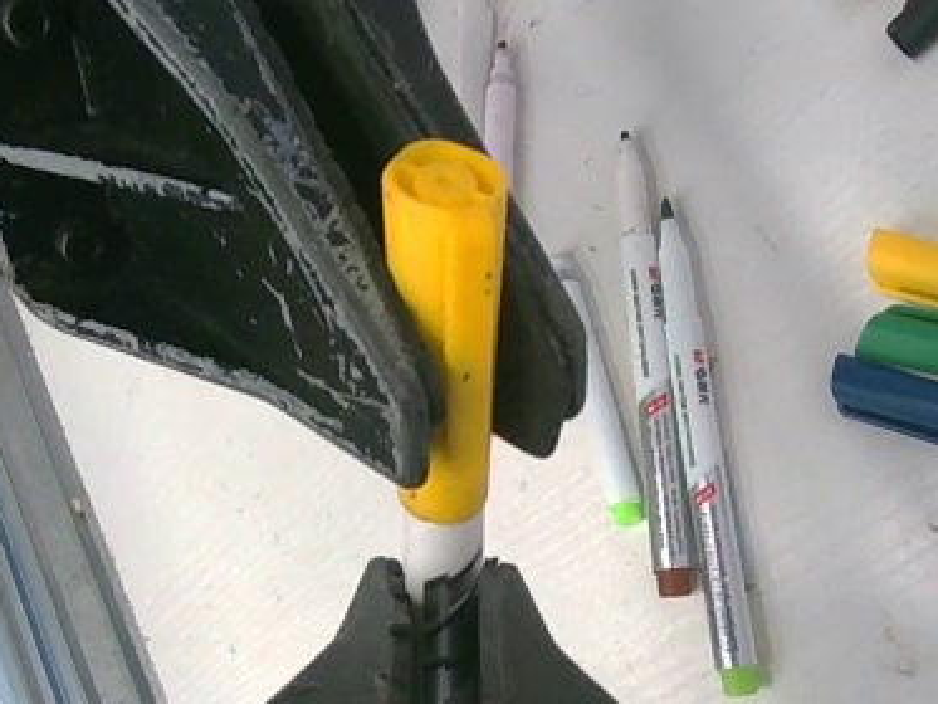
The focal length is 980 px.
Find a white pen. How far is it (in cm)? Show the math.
Location: (645, 287)
Opposite edges: (623, 134), (676, 594)
Apparent span = √((676 − 623)² + (594 − 134)²) = 463 px
Actual span ≈ 13.0 cm
Depth = focal length × actual span ÷ apparent span = 980 × 13.0 ÷ 463 = 27.5 cm
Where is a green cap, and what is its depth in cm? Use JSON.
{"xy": [919, 338], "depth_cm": 22.8}
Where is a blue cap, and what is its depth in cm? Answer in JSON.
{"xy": [929, 411], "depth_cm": 22.6}
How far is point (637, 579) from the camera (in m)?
0.272
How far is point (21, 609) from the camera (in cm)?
42.5
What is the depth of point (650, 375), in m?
0.265
